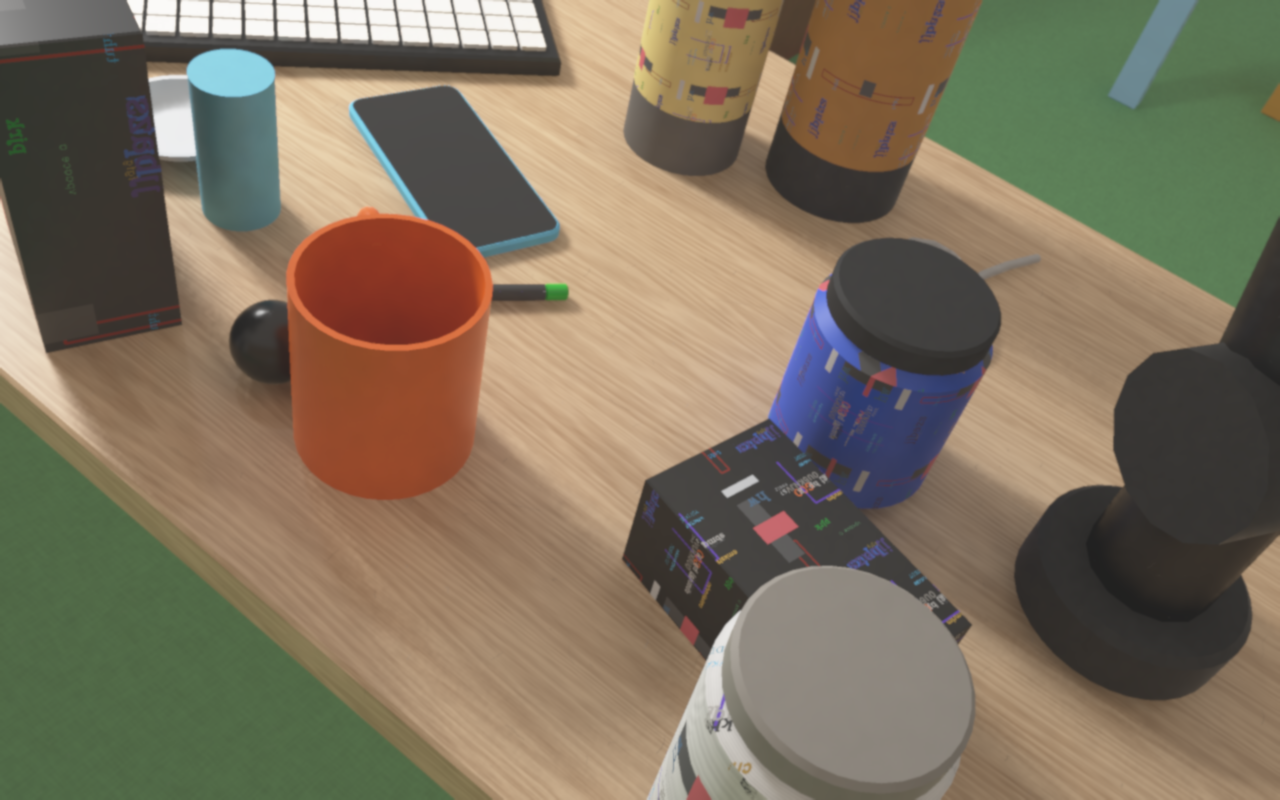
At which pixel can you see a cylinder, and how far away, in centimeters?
(235,138), 59.0 centimeters

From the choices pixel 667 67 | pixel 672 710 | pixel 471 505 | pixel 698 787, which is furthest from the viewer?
pixel 667 67

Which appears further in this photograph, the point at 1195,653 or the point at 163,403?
the point at 163,403

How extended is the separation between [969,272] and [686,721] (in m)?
0.270

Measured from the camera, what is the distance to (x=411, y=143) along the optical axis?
0.698 m

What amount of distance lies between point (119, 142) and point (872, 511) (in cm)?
37.8

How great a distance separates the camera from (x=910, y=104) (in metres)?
0.677

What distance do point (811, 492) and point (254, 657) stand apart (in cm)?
95.6

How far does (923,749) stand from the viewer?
329mm

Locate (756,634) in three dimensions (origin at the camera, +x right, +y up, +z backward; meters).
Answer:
(0.034, -0.068, -0.344)

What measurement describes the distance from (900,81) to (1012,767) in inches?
14.60

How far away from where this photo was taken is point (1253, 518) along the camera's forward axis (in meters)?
0.434

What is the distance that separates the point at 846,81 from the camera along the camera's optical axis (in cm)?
67.1

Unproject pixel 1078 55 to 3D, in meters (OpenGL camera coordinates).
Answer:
(0.954, 0.749, -2.583)

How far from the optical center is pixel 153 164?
50.9 centimetres

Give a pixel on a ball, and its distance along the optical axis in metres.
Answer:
(262, 342), 0.538 metres

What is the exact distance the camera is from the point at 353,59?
0.745 meters

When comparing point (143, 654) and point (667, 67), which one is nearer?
point (667, 67)

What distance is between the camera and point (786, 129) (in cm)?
72.3
